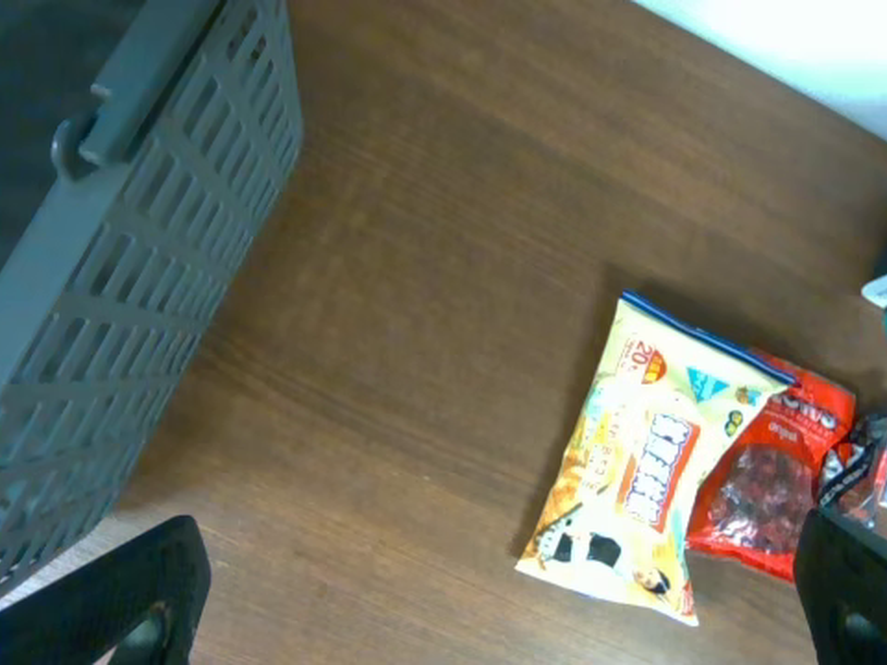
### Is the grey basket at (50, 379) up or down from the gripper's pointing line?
down

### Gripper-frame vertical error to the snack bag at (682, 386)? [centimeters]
15.3 down

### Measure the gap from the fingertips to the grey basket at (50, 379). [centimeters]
22.7

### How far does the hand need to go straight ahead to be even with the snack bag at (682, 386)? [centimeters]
30.2

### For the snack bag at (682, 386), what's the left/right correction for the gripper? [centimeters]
12.6 to the right

